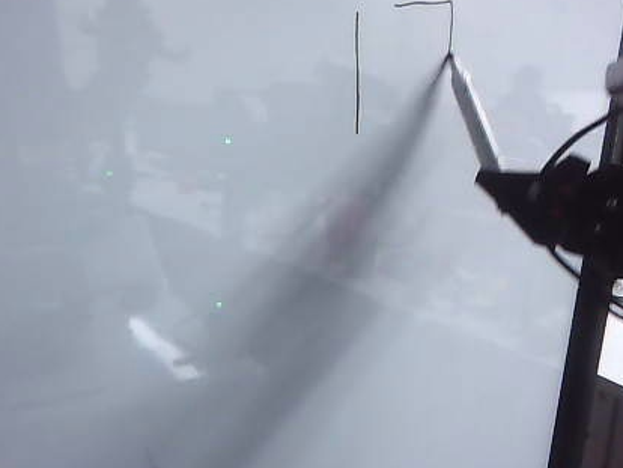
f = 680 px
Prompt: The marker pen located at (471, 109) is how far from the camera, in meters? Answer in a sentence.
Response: It's roughly 0.548 m from the lens.

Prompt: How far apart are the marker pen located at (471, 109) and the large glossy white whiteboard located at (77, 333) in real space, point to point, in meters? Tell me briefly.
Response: Best guess: 0.341 m.

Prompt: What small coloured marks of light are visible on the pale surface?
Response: A few small green dots of light are visible on the surface.

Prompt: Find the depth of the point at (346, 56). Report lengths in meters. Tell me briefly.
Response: 0.485 m, roughly.

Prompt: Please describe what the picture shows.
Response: A pen held in a black mount touches a glossy, reflective white surface on which a few thin dark lines have been drawn.

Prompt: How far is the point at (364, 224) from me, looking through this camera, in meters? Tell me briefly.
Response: 0.533 m.

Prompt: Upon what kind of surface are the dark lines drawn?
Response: A glossy white board

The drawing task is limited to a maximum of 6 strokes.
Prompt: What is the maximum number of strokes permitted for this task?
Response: 6 strokes

